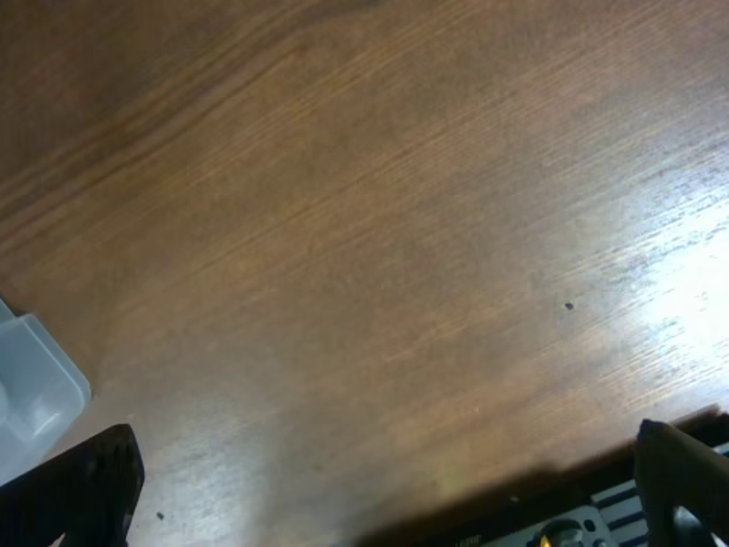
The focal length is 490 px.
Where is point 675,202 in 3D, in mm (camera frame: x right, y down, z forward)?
(174, -39, 269)

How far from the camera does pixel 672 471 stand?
80mm

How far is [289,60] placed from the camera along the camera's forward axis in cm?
26.4

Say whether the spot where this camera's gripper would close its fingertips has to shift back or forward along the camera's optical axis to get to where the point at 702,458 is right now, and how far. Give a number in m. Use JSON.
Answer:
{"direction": "back", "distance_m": 0.021}

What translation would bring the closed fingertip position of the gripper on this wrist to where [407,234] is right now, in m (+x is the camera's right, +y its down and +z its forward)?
(0.023, -0.057, 0.194)

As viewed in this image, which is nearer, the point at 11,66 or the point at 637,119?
the point at 637,119

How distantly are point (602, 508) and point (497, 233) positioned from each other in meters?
0.189

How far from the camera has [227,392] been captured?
0.336 metres

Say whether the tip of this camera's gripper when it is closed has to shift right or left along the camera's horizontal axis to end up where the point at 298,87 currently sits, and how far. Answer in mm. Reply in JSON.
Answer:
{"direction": "left", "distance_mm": 38}

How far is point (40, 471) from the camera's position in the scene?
75 millimetres

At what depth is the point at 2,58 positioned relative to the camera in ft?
0.911

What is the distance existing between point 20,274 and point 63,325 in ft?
0.137

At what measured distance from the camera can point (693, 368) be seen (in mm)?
300

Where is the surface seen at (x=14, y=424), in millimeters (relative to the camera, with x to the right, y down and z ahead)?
(-248, 107, 352)

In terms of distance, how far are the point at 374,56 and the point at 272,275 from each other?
0.456 ft

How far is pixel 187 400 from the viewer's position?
0.341 meters

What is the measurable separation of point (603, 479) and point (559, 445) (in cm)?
3.5

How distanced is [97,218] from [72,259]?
34 mm

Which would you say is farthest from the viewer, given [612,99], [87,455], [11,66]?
[11,66]

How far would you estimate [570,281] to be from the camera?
0.289 m

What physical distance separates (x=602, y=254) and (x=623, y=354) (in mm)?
68

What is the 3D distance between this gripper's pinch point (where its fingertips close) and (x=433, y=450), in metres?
0.260

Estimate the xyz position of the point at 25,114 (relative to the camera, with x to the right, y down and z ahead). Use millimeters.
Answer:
(-196, -92, 287)

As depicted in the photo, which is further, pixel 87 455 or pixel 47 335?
pixel 47 335

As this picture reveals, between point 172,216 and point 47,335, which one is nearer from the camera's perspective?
point 172,216

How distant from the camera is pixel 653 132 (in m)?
0.258

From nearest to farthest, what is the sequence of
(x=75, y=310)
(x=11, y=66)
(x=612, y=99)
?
(x=612, y=99) < (x=11, y=66) < (x=75, y=310)
